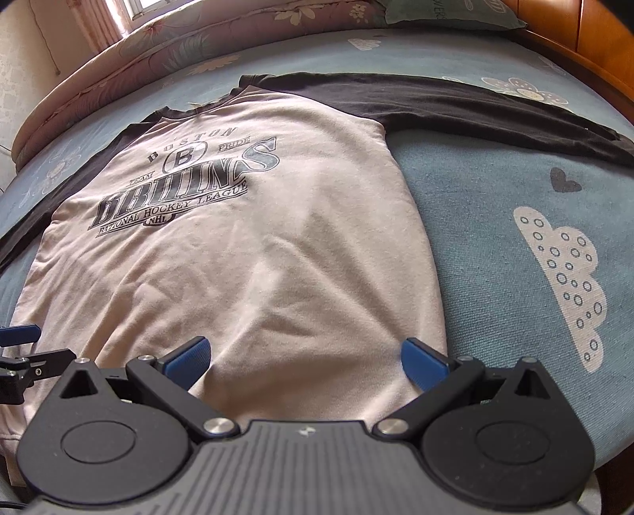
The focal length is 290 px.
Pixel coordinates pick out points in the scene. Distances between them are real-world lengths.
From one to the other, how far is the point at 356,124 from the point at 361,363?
0.23 meters

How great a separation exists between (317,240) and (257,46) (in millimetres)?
819

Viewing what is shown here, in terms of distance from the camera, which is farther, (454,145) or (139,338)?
(454,145)

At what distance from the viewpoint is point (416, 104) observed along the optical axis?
0.30m

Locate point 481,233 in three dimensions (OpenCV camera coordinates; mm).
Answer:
(118, -18, 188)

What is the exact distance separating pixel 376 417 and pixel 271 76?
1.509 ft

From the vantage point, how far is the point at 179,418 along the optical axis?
0.06 meters

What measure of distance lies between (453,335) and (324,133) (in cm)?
22.3

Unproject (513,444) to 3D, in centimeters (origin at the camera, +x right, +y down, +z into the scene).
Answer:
(4.1, 3.8, 4.2)

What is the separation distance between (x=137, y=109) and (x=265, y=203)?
0.59 m

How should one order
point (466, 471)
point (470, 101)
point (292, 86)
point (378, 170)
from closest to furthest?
point (466, 471) → point (378, 170) → point (470, 101) → point (292, 86)

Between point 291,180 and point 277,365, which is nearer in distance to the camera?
point 277,365

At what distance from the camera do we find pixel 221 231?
0.22 metres

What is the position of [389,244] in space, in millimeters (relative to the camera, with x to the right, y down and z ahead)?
(47, -9, 185)

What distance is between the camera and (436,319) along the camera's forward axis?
0.483 ft

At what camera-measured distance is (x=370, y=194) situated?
217 mm

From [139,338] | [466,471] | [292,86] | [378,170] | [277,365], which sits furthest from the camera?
[292,86]

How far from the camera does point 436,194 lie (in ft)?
0.70

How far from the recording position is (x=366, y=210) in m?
0.21

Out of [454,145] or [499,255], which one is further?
[454,145]

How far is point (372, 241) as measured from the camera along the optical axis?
0.19 metres

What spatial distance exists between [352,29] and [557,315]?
2.974 ft

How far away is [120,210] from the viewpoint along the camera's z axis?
0.882ft
